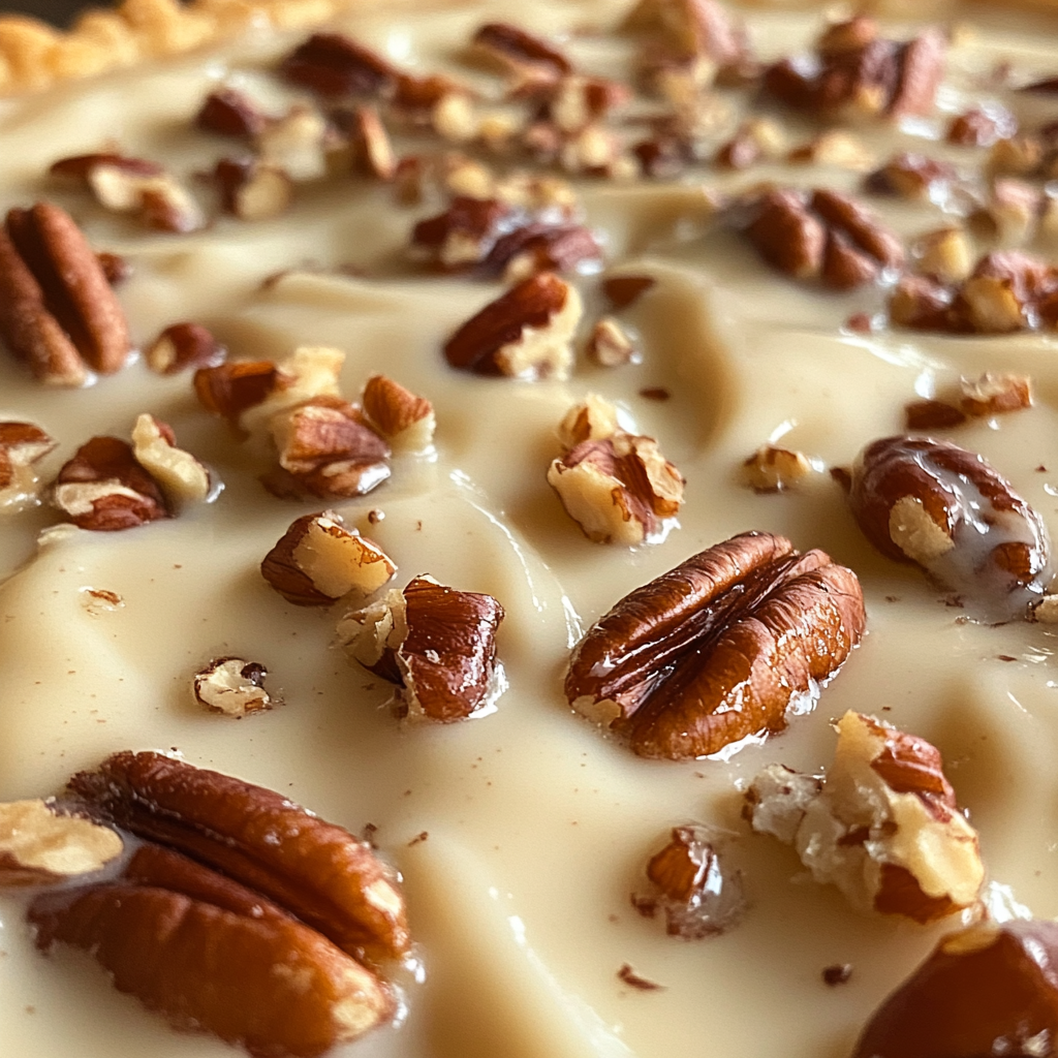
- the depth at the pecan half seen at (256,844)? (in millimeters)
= 146
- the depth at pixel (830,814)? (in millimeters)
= 149
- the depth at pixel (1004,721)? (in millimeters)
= 159
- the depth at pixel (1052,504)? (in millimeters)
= 182
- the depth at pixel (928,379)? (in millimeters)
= 201
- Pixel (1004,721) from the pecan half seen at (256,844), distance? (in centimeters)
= 6.4
